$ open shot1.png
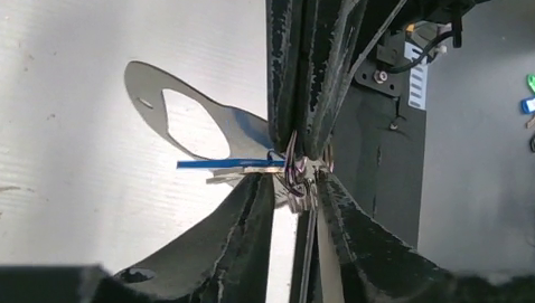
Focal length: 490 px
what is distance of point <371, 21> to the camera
0.140m.

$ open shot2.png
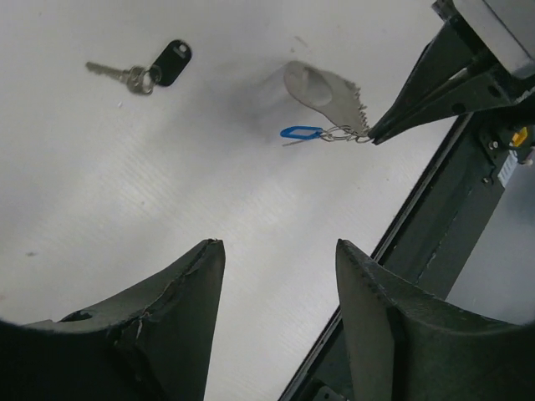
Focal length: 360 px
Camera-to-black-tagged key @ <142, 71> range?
0.317m.

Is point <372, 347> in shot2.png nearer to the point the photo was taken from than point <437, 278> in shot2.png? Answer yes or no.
Yes.

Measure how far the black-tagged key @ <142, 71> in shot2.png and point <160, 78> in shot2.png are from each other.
0.016m.

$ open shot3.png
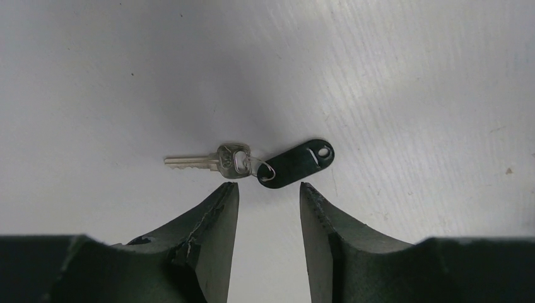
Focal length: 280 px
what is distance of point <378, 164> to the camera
0.167m.

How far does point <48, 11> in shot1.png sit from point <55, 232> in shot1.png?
0.154m.

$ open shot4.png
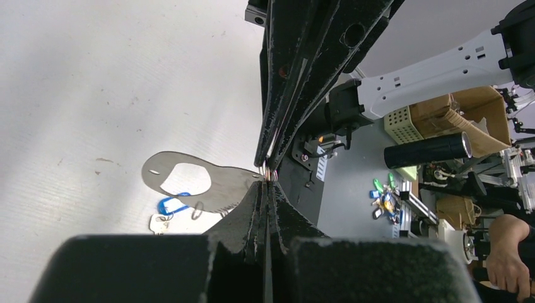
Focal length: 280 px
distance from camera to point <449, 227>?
1.003m.

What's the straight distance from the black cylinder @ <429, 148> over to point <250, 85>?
0.550m.

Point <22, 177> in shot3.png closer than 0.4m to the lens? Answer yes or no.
Yes.

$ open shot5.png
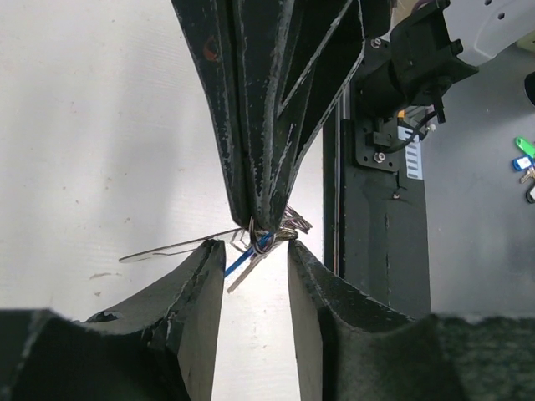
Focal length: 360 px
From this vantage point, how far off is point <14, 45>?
0.335m.

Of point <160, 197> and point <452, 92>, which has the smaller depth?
Point <160, 197>.

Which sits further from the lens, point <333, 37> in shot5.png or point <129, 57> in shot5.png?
Point <129, 57> in shot5.png.

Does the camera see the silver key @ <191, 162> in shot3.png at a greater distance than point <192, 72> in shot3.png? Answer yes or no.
Yes.

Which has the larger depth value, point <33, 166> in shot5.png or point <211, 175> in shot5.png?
Point <211, 175> in shot5.png.

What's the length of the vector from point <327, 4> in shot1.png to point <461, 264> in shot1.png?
0.522m.

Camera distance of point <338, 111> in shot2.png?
0.298m.

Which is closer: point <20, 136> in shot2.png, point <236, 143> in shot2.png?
Point <20, 136> in shot2.png.

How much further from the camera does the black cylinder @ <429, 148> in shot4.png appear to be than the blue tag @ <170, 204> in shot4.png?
0.392m.

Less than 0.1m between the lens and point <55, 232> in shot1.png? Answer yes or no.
No.

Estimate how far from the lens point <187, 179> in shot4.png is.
0.388m.

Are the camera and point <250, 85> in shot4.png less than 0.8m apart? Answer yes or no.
Yes.

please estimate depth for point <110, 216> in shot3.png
0.201m.

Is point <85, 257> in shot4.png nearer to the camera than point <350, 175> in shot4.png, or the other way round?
Point <85, 257> in shot4.png.

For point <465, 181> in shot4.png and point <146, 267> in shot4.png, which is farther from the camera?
Point <465, 181> in shot4.png.

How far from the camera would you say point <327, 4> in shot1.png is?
0.107m.

